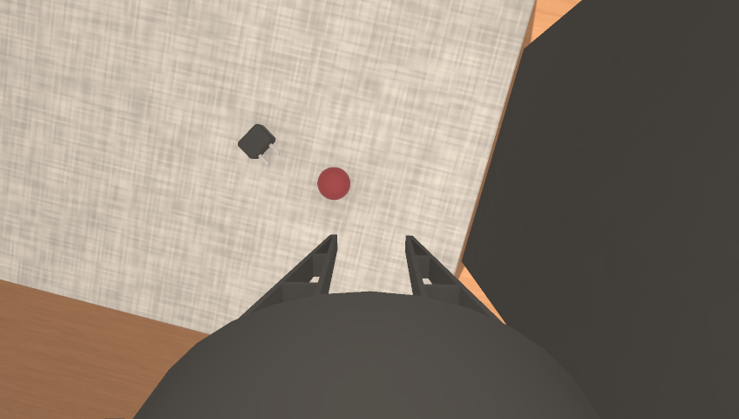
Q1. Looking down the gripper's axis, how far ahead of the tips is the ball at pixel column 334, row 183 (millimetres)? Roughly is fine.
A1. ~227mm

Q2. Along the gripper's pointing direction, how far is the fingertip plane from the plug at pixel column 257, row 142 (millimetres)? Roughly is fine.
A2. ~257mm

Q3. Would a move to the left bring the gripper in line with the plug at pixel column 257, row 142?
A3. Yes

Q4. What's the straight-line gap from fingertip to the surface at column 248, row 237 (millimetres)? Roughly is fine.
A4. ~324mm

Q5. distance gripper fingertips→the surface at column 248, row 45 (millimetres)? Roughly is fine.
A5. ~359mm

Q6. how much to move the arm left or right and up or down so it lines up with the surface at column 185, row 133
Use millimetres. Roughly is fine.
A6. 238mm to the left, 20mm up

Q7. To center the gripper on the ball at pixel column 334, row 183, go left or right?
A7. Left

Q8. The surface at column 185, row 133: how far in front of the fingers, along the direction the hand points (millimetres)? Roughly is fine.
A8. ~286mm

